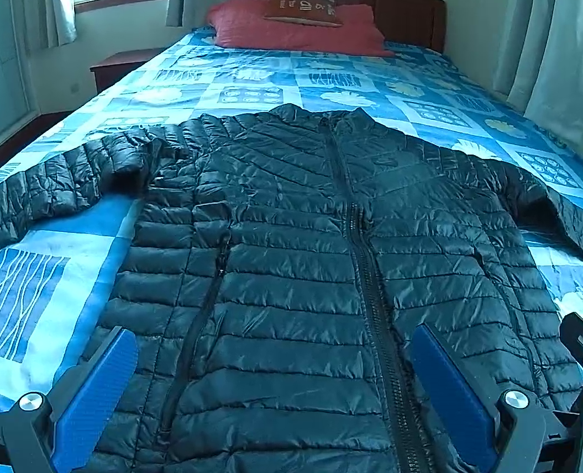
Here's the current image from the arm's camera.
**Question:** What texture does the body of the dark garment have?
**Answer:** It is quilted, with puffy horizontal rows of stitching.

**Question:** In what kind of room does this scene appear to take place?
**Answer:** A bedroom

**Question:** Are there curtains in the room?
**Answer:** Yes, on both sides.

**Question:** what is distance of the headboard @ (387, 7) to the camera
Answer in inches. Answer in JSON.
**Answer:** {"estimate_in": 60.6}

